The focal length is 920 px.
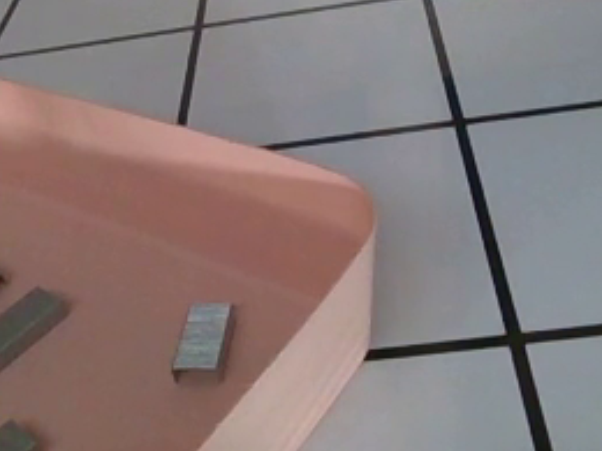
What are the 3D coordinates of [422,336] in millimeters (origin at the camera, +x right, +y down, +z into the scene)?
(32, 29, 243)

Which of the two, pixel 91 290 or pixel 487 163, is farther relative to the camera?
pixel 487 163

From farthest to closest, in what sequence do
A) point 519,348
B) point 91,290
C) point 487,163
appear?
1. point 487,163
2. point 91,290
3. point 519,348

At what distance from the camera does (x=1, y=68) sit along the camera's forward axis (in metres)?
0.40

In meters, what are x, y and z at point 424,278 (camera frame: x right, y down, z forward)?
(0.035, 0.015, 0.260)

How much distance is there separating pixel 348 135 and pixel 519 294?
0.10 metres

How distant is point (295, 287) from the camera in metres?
0.26

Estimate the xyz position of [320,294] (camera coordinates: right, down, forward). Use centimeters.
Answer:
(0.5, 1.9, 25.0)

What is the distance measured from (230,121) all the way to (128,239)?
74mm

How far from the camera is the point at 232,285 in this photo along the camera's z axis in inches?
10.33

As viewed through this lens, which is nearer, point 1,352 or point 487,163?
point 1,352

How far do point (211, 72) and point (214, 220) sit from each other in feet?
0.40

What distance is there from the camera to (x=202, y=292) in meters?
0.26

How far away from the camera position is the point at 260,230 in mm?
253

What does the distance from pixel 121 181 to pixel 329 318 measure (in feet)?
0.34

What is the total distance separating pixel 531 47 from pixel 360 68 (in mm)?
65

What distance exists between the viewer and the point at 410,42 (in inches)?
14.22

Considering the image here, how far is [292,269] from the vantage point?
25.1 centimetres

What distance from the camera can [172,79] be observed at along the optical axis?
368 millimetres

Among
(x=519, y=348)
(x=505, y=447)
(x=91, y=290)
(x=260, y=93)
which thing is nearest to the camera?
(x=505, y=447)

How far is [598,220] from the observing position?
0.27 meters

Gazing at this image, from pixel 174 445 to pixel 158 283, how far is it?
0.06m

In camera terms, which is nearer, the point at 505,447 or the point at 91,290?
the point at 505,447
